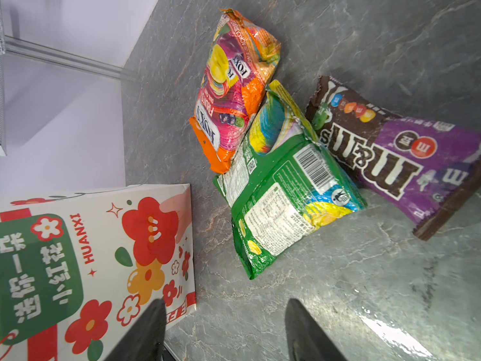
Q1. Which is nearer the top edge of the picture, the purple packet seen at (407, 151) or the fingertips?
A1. the purple packet seen at (407, 151)

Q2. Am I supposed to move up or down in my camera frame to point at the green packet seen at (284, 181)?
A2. up

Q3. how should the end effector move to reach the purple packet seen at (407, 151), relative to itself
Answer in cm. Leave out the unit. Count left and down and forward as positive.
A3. -10.9, -4.7, 6.0

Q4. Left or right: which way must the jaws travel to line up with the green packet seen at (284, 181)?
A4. right

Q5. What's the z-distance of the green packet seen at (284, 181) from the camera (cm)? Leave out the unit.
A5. 17.7

